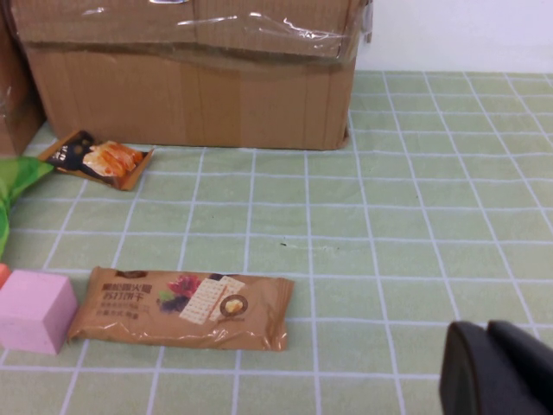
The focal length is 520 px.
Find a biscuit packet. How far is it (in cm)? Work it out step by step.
Position in the image: (196, 310)
Edge pixels: (83, 303), (284, 315)
Span in pixels = sqrt((284 - 83)^2 + (315 - 303)^2) = 201 px
Real span: about 12.7 cm
Distance from the camera = focal length * real span / span in pixels = 520 * 12.7 / 201 = 32.9 cm
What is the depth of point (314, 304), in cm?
35.7
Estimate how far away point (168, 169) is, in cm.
47.3
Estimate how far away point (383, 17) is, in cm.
59.0
